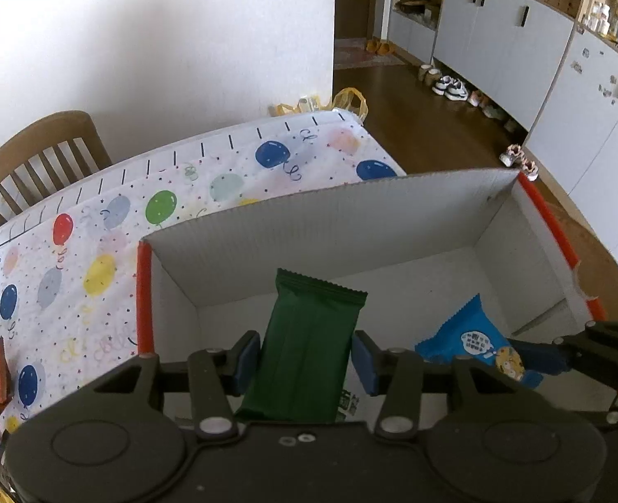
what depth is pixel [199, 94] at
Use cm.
Somewhere near 90.3 cm.

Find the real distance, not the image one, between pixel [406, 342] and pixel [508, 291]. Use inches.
~4.2 in

